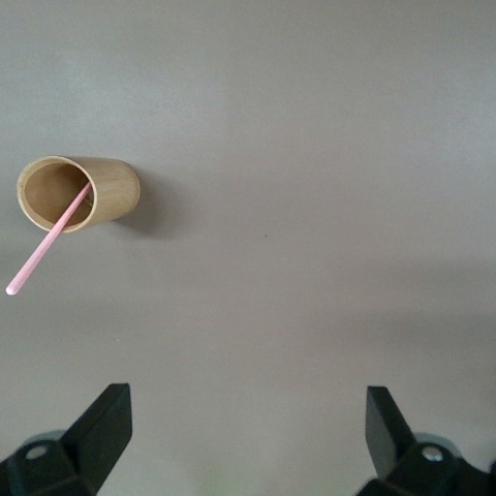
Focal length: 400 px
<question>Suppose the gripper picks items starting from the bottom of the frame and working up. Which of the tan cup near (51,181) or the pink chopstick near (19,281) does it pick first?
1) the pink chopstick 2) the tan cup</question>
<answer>1) the pink chopstick</answer>
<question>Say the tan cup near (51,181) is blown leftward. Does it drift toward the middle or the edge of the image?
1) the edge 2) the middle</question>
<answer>1) the edge</answer>
